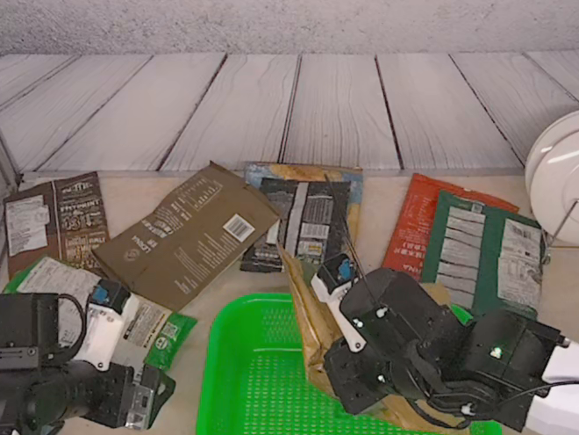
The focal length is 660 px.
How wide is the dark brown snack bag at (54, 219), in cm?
17.2
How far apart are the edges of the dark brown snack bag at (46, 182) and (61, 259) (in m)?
0.18
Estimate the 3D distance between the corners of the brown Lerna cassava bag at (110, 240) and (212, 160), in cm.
23.0
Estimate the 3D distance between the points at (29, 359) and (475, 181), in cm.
88.9
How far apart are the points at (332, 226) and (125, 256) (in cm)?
34.4
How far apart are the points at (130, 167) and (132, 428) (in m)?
0.66
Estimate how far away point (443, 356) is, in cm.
53.5
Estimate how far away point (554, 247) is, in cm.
109.3
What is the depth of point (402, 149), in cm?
123.0
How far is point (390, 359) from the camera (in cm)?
55.5
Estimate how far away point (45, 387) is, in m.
0.57
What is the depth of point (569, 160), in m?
1.02
